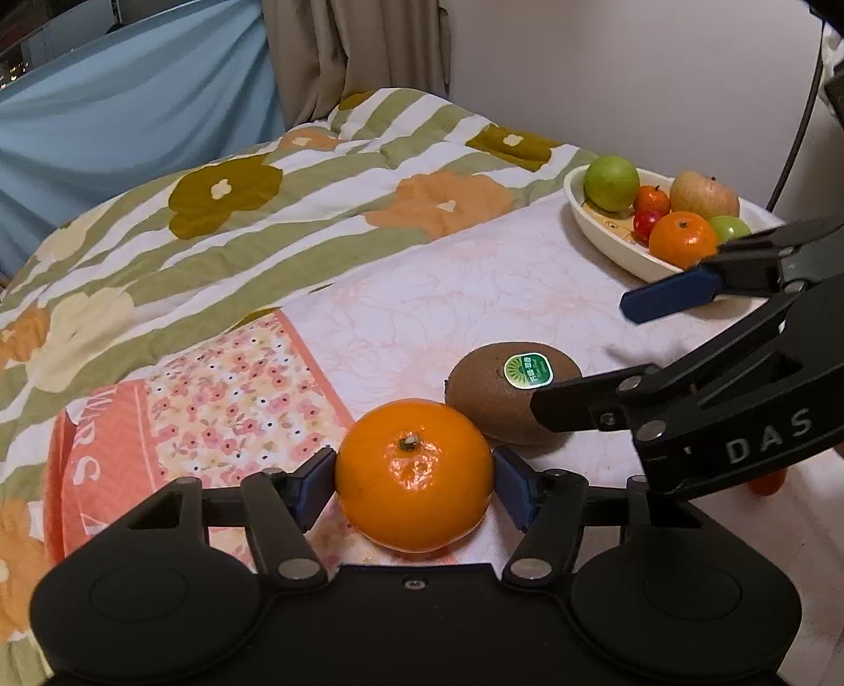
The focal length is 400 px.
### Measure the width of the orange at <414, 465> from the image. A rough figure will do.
Roughly 0.06 metres.

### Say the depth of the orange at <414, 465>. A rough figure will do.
Roughly 0.13 metres.

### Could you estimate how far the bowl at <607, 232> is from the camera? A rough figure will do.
Roughly 0.24 metres.

